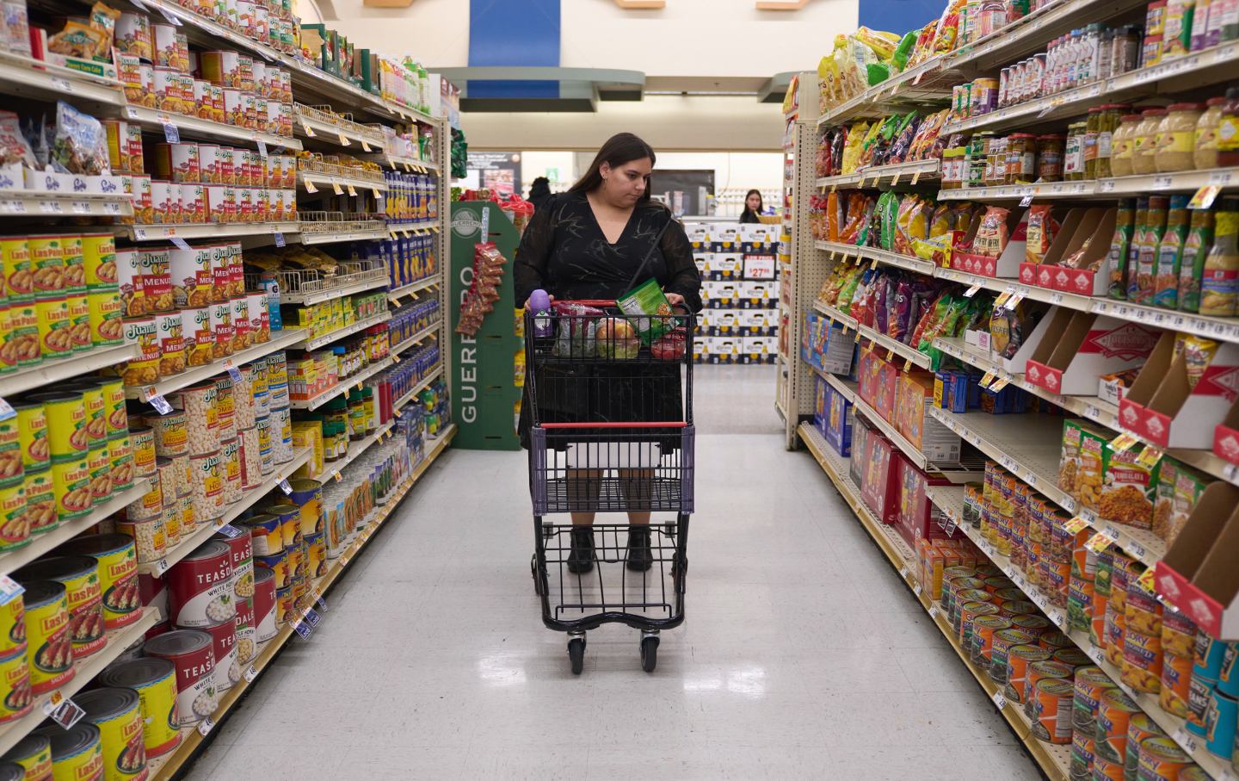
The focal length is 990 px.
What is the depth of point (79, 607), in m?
2.221
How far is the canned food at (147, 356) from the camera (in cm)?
248.4
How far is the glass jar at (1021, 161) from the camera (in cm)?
300.6
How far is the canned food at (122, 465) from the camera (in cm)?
230.9
